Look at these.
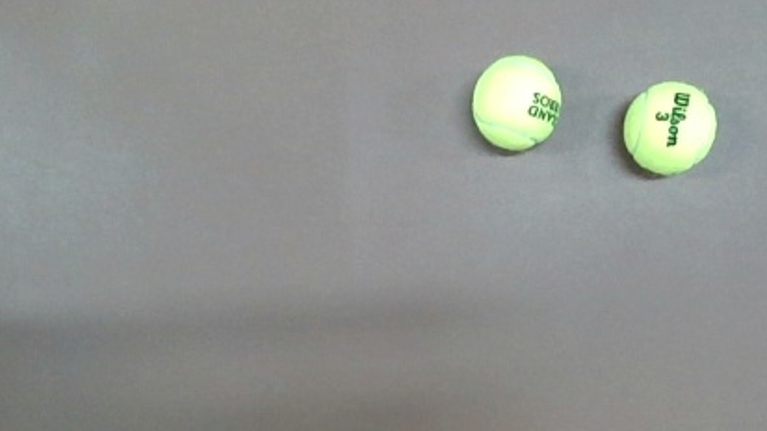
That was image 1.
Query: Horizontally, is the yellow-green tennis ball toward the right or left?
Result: right
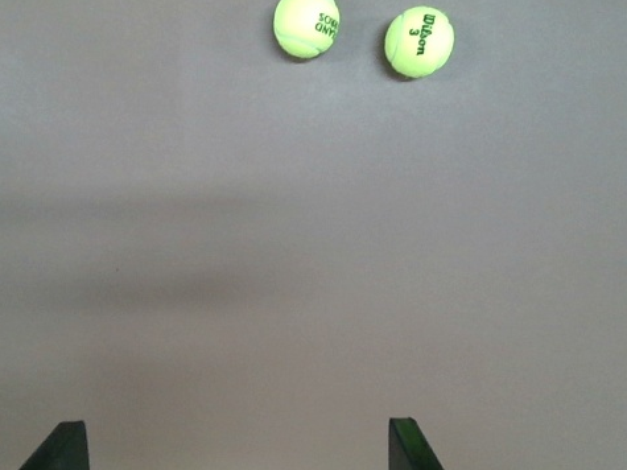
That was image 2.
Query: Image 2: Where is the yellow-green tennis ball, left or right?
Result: right
